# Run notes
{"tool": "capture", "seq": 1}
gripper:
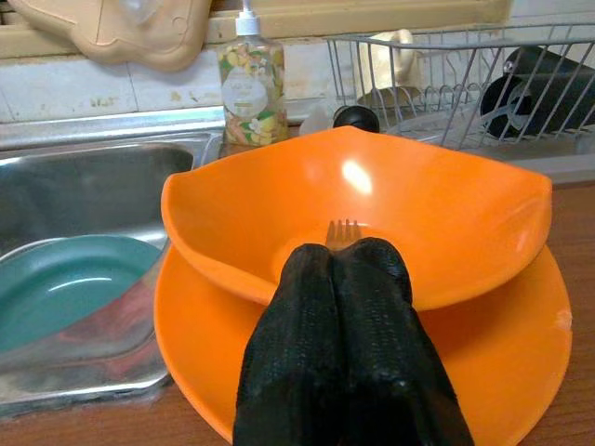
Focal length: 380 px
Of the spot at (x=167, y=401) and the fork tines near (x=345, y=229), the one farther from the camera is the fork tines near (x=345, y=229).
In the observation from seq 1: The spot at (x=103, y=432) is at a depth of 161mm.
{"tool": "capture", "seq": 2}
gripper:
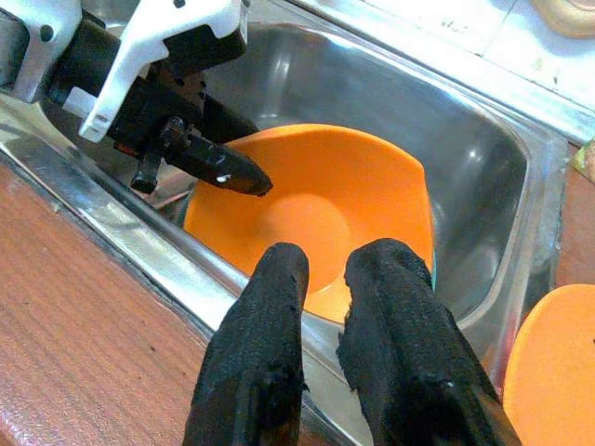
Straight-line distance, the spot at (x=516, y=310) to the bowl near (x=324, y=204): 153mm.
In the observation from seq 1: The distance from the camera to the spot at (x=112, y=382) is 177mm.
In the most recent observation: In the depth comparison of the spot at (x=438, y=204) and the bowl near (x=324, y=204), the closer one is the bowl near (x=324, y=204).
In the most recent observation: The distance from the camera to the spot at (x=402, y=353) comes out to 62mm.
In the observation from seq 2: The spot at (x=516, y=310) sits 204mm from the camera.
